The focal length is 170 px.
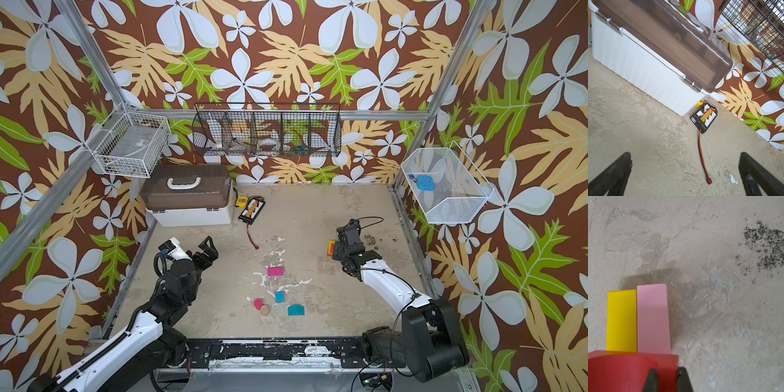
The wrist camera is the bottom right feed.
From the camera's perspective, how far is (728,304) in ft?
0.640

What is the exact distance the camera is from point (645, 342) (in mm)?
154

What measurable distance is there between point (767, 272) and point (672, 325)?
0.393 feet

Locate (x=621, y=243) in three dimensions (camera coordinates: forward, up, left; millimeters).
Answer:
(199, 58, 80)

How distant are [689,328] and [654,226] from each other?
12.2cm

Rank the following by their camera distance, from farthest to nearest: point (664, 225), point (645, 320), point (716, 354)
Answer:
point (664, 225)
point (716, 354)
point (645, 320)

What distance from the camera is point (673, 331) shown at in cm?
18.6

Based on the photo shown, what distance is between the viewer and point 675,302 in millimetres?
191

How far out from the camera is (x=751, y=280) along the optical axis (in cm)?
20.2

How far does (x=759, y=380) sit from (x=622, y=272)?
0.178 m

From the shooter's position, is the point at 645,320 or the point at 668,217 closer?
the point at 645,320

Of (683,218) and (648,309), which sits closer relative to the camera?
(648,309)

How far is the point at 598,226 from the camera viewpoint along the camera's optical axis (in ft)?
0.657

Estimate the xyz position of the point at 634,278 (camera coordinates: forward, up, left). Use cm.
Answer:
(19.2, 1.6, 6.1)

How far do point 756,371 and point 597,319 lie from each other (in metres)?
0.173

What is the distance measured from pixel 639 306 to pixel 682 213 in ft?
0.410

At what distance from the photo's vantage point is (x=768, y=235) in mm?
213

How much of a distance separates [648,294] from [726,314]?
0.088 meters

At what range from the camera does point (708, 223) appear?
0.211m

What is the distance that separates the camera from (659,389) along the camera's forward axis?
3.42 inches

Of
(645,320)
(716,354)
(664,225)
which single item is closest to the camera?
(645,320)

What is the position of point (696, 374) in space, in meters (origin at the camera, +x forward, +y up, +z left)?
(0.181, -0.075, -0.009)

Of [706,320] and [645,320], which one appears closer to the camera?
[645,320]
